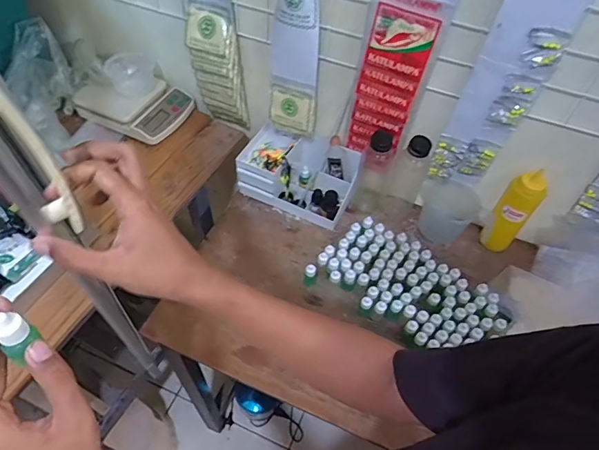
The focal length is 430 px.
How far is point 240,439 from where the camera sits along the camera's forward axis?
1.296 m

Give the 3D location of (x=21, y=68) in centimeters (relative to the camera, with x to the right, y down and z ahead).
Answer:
(-51.1, -28.7, 79.4)

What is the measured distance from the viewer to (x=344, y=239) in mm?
827

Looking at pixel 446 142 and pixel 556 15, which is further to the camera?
pixel 446 142

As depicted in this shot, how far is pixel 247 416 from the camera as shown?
4.314ft

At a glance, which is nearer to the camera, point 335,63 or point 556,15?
point 556,15

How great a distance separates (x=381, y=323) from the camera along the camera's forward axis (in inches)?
30.07

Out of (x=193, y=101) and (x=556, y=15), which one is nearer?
(x=556, y=15)

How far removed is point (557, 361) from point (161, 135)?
0.804 metres

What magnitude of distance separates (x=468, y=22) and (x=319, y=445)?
1.165 m

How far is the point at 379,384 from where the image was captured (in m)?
0.400

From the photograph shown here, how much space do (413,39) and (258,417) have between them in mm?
1123

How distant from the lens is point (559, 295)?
79.0 centimetres

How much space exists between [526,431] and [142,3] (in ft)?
2.954

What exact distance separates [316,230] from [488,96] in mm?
398

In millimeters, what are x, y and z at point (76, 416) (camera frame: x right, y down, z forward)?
(-151, 130, 294)

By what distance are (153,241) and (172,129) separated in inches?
24.84

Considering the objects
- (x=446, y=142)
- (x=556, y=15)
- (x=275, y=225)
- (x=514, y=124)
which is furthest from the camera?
(x=275, y=225)

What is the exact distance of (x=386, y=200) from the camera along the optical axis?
940 mm

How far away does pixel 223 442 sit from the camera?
1.291 meters

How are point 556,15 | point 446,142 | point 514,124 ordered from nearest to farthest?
point 556,15, point 514,124, point 446,142

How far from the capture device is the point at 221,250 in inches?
32.98

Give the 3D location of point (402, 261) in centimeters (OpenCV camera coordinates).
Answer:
(19.0, 6.7, 79.7)
